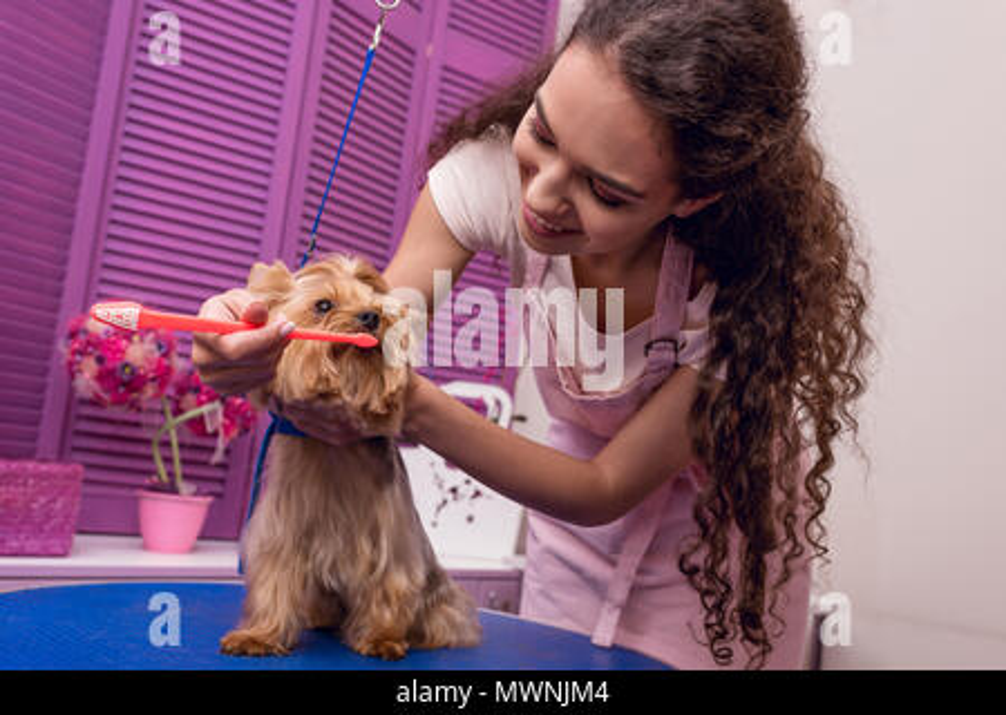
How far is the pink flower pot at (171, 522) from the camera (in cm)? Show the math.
Edge pixels: (138, 501), (212, 501)
Real span ≈ 18.8 cm
Span in the image = 212 - 138 = 74 px
Focal length ≈ 890 px
Distance = focal length · real span / span in the image = 890 · 18.8 / 74 = 226.1 cm
